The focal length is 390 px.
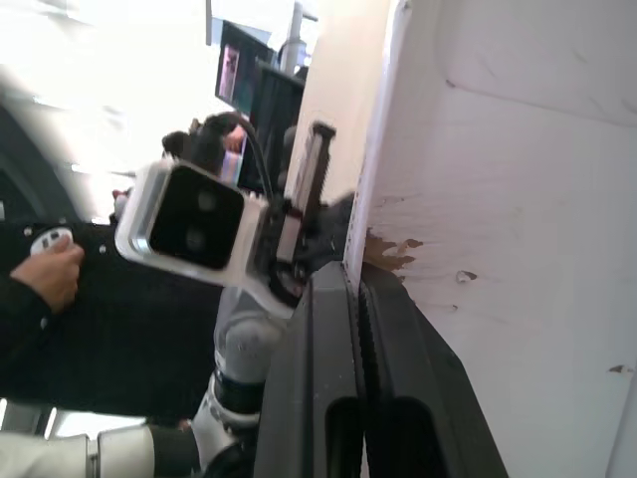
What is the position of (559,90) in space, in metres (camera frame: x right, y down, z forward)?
(0.076, -0.045, 0.119)

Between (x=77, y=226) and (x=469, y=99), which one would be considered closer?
(x=469, y=99)

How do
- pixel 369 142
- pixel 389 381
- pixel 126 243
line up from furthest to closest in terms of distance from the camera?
pixel 126 243, pixel 369 142, pixel 389 381

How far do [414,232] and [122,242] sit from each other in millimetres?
119

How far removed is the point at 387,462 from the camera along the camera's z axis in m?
0.061

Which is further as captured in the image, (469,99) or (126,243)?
(126,243)

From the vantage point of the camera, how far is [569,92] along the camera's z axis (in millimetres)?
120

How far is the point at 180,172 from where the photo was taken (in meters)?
0.168

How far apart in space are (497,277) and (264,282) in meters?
0.106

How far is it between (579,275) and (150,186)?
16.2 cm

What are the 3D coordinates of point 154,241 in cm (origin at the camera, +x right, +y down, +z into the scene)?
(-6.5, 0.1, 16.1)

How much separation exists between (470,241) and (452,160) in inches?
0.99

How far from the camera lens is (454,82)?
11.3 cm

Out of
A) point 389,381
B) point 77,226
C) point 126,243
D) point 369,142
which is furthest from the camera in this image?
point 77,226

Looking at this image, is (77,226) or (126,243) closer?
(126,243)

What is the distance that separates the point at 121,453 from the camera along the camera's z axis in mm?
307

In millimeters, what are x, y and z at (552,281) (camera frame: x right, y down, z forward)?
(77, 14, 126)

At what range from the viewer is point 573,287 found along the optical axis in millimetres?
128

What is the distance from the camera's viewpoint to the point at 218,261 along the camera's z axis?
180 millimetres

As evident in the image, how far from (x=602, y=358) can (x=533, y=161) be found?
73 millimetres

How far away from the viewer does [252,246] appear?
0.188 m

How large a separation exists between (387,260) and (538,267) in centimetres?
5.1

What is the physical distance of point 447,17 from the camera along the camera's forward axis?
0.364 ft
